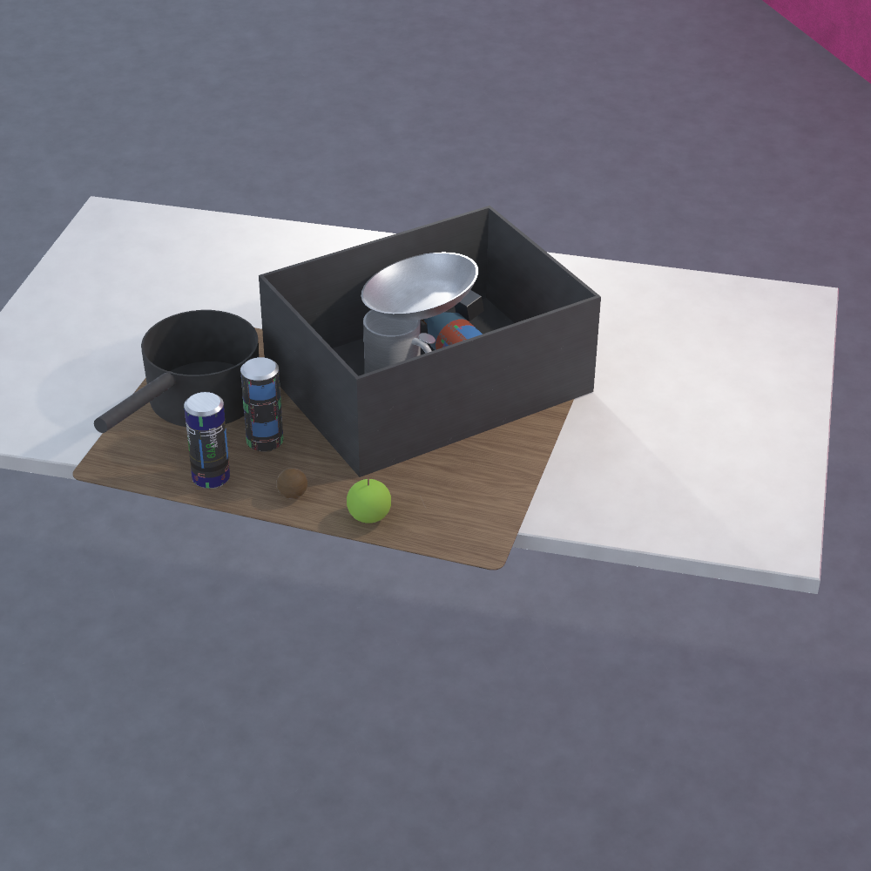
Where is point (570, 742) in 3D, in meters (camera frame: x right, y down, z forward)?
(0.242, 0.553, 2.980)

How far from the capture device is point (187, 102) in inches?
195.08

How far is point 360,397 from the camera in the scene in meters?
2.24

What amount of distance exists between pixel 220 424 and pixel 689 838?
1.16 meters

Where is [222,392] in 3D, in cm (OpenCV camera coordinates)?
(-30.6, -6.2, 237.8)

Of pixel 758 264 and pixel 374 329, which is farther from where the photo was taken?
pixel 758 264

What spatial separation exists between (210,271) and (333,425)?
527mm

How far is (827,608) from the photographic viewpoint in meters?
3.26

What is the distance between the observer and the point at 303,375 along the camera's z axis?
2.39m

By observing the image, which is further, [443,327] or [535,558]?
[535,558]

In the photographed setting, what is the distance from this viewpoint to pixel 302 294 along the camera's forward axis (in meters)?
2.48

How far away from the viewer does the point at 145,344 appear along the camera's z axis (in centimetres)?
242.3

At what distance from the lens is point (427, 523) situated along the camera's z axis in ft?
7.37

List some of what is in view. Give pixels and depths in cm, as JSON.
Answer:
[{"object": "can", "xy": [207, 440], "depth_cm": 224.3}, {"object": "cube", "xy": [470, 306], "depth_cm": 250.7}]

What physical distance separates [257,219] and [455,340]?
1.897 feet

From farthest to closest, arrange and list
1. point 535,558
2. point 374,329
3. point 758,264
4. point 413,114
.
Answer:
point 413,114 > point 758,264 > point 535,558 > point 374,329

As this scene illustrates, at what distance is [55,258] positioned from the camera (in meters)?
2.78

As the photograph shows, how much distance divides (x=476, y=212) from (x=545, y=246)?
1.77m
